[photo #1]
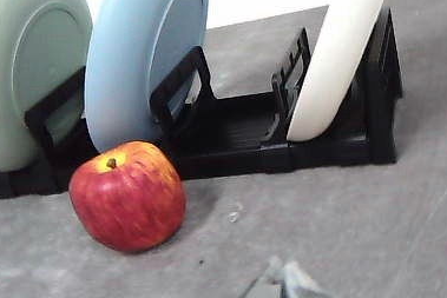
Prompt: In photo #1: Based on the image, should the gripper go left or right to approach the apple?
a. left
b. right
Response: a

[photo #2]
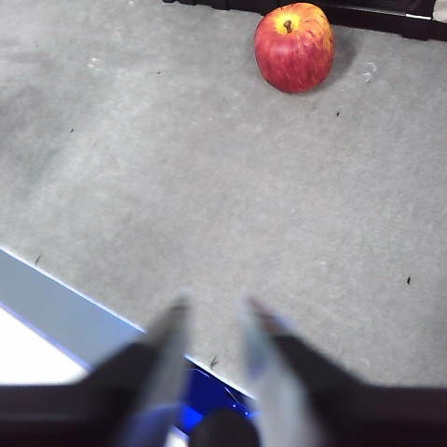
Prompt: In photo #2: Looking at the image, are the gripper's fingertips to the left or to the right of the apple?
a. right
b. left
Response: b

